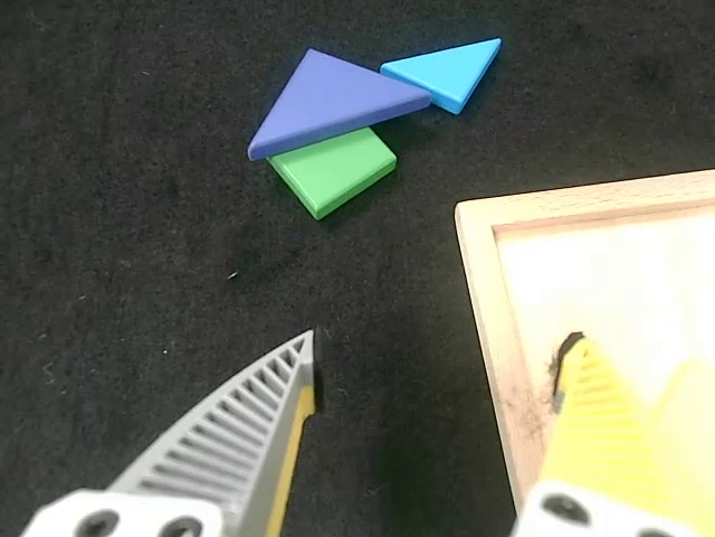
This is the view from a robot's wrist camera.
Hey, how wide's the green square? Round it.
Maybe 1 inch.

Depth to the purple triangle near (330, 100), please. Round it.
Estimated at 7 inches.

